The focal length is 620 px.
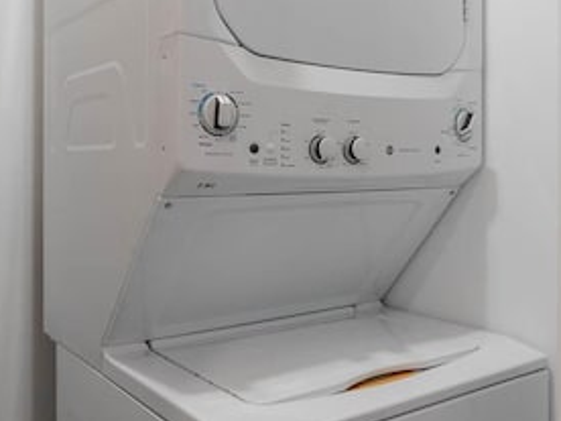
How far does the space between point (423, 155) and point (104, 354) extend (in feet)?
2.72

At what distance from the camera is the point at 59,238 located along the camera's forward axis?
5.02ft

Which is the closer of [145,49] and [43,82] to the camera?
[145,49]

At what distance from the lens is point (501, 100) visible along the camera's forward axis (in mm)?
1542

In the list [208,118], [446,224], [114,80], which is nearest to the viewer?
[208,118]

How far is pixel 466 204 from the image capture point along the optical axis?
1.63 metres

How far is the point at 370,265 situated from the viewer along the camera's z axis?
1.65m

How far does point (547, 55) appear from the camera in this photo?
4.69 ft

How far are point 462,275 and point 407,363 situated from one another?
0.42 metres

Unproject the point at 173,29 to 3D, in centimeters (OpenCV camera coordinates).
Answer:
(-18, -31, 105)

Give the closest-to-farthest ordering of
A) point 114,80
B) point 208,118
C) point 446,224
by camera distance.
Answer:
point 208,118 < point 114,80 < point 446,224

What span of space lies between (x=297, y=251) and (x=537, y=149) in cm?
59

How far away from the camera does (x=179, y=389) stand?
43.9 inches

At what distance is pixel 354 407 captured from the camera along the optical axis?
3.53 ft

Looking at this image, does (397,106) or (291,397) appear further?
(397,106)

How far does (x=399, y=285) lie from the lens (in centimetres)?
181

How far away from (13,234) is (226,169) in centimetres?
93

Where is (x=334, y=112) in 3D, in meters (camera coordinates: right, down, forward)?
(0.10, -0.19, 1.24)

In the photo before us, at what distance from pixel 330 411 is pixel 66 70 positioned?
39.8 inches

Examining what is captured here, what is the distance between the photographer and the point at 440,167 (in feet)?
4.78

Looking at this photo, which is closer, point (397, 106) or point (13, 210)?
point (397, 106)

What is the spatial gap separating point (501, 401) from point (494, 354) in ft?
0.39

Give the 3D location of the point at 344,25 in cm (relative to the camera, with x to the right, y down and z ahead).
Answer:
(13, -38, 128)
